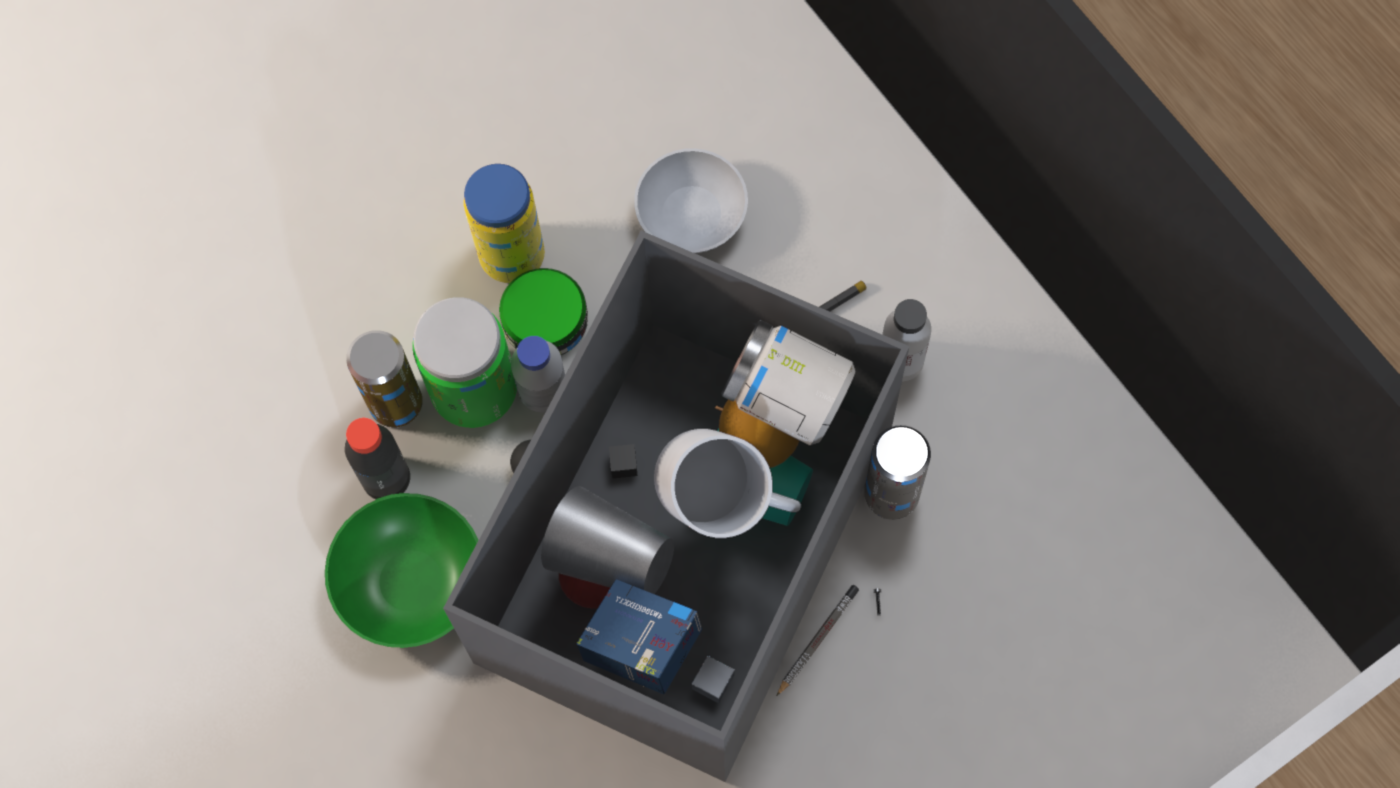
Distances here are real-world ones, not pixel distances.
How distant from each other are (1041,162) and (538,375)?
0.587 metres

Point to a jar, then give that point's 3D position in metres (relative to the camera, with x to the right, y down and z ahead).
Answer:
[789, 382], at (0.077, -0.010, 1.871)

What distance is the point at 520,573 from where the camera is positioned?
203.2 cm

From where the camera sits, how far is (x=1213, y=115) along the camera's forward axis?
127.84 inches

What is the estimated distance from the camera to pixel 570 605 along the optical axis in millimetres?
2042

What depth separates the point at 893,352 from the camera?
190.5 cm

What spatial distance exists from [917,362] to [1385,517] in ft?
1.500

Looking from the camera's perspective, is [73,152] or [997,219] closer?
[73,152]

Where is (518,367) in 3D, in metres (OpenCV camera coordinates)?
(-0.170, -0.025, 2.032)

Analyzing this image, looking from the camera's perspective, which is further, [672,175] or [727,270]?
[672,175]

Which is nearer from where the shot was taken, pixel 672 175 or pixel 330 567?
pixel 330 567

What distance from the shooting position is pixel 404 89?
7.300 feet

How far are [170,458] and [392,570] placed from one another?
248mm

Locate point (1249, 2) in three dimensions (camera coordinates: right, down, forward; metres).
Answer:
(0.837, -0.597, 3.308)

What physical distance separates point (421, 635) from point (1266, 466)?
2.831ft

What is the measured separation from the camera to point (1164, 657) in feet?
6.626

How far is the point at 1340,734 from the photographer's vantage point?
294.1cm

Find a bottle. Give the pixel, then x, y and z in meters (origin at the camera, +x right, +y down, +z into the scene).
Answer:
(911,333), at (0.196, -0.056, 2.009)

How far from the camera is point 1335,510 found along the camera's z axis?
2.110 m
